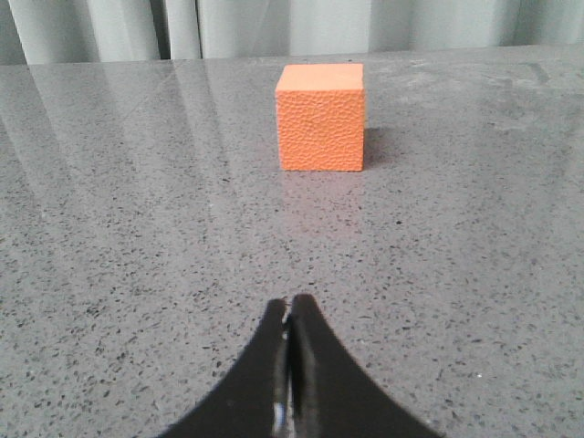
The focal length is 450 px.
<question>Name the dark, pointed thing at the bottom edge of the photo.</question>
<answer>the gripper's fingers</answer>
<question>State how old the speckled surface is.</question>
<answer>The photo can't show how old the speckled surface is.</answer>
<question>Which direction and how far sideways to align the fingertips with the orange cube at pixel (321, 116)?</question>
<answer>17 mm right.</answer>
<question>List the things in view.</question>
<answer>orange block, speckled grey surface, dark gripper fingers, pale wall</answer>
